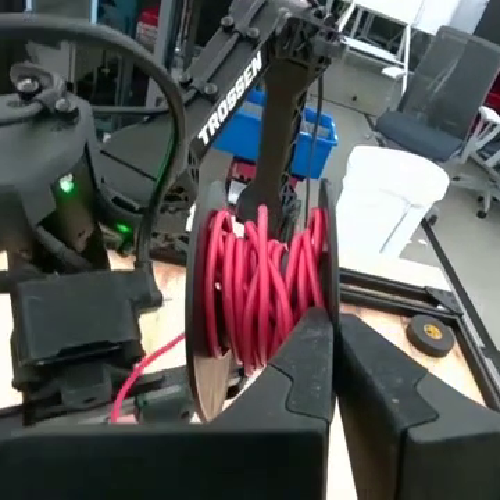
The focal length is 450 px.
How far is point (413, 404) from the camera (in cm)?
6.3
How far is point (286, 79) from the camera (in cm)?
46.3
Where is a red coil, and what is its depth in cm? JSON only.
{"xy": [268, 292], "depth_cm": 11.2}
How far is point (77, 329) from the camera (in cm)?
18.5
